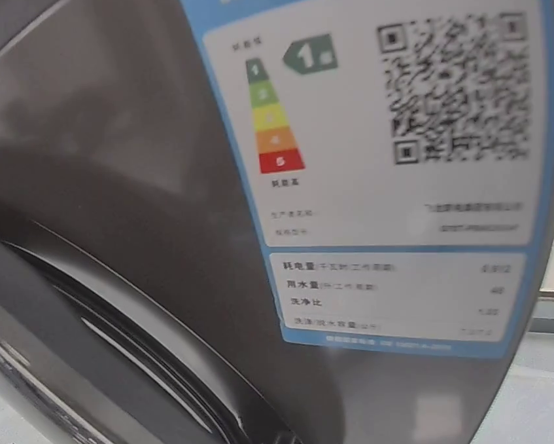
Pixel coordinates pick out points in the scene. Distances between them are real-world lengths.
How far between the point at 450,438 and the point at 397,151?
110 mm

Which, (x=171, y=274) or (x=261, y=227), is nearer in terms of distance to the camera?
(x=261, y=227)

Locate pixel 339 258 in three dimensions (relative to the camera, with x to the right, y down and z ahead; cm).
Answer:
(1.5, 0.9, 8.6)

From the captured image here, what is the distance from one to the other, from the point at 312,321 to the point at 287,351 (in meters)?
0.020

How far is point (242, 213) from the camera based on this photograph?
0.286 feet

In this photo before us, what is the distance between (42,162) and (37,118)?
0.017m

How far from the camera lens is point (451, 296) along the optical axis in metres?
0.082

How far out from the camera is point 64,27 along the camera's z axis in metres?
0.067

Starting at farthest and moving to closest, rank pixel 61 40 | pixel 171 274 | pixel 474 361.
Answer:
pixel 171 274
pixel 474 361
pixel 61 40

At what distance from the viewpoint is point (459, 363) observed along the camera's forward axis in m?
0.092

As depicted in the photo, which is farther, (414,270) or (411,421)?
(411,421)

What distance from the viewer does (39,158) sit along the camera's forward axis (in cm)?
9.6

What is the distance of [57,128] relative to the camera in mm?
87

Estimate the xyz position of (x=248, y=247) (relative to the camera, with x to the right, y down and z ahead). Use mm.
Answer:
(-8, 7, 93)

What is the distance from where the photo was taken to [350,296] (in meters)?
0.091

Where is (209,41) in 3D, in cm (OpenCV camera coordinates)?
(-1.2, -3.7, 6.5)

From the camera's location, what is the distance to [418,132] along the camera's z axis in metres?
0.065

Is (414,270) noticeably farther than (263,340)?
No

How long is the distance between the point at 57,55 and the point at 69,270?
0.088 meters

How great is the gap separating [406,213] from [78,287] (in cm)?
12.2

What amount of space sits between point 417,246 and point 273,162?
0.037 metres

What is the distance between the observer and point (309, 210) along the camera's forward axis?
81 millimetres

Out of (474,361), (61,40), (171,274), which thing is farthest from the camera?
(171,274)
